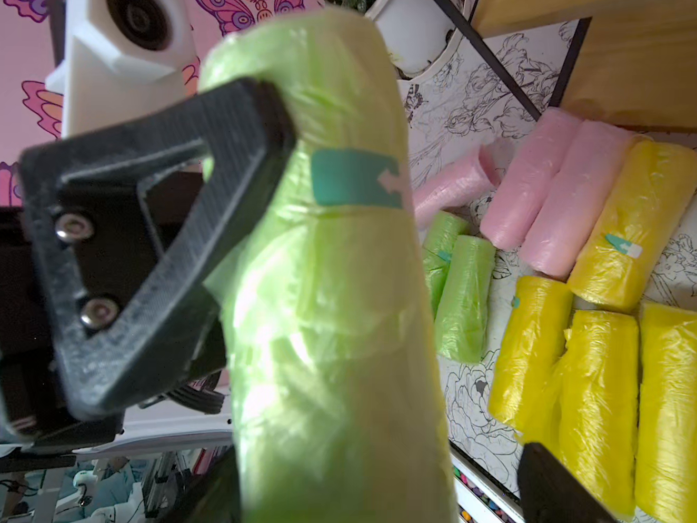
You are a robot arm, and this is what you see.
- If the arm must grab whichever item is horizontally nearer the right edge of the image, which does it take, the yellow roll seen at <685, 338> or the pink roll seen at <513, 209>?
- The yellow roll.
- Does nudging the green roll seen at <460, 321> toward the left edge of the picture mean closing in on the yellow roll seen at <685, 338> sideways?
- No.
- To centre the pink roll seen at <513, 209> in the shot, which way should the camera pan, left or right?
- Right.
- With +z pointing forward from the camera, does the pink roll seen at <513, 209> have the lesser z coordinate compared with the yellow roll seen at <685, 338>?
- No.
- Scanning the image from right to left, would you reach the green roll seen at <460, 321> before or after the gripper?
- Before.
